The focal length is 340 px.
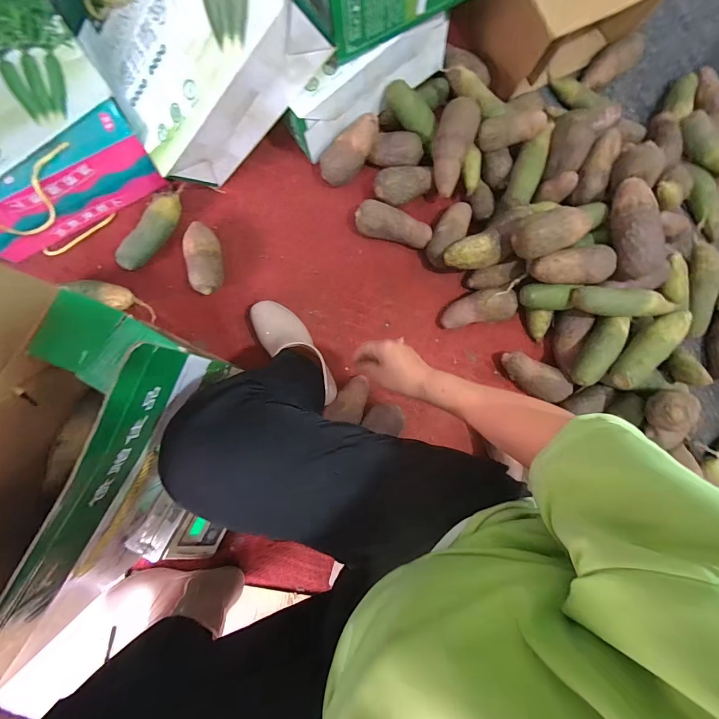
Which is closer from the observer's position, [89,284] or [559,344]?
[89,284]

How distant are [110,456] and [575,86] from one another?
3.874ft

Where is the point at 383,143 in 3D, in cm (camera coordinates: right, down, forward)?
(5.2, -47.3, 73.6)

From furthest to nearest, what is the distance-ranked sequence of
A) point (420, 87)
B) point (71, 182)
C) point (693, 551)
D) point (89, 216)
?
point (420, 87) > point (89, 216) > point (71, 182) > point (693, 551)

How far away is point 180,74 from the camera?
1.756 ft

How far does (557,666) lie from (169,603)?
1.949 feet

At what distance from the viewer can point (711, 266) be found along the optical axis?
74.3 cm

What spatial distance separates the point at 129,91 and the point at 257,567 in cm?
90.9

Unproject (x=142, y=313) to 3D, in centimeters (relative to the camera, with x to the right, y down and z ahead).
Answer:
(-41.5, -8.8, 64.3)

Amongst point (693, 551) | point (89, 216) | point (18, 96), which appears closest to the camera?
point (693, 551)

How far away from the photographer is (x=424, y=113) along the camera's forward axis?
2.344ft

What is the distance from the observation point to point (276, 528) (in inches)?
11.73

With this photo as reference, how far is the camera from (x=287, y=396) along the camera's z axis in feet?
1.671

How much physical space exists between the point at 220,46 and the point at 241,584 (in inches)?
34.83

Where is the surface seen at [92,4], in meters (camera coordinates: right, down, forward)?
(-0.445, -0.592, 0.560)

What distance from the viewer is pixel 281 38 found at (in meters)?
0.486

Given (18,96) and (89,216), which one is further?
(89,216)

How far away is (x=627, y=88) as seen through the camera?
0.862 m

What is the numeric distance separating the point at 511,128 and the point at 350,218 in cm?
36.9

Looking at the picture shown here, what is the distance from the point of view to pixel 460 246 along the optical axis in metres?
0.666

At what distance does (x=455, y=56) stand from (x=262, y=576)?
116.6 cm

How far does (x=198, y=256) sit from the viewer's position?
25.30 inches

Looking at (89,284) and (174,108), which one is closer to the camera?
(174,108)
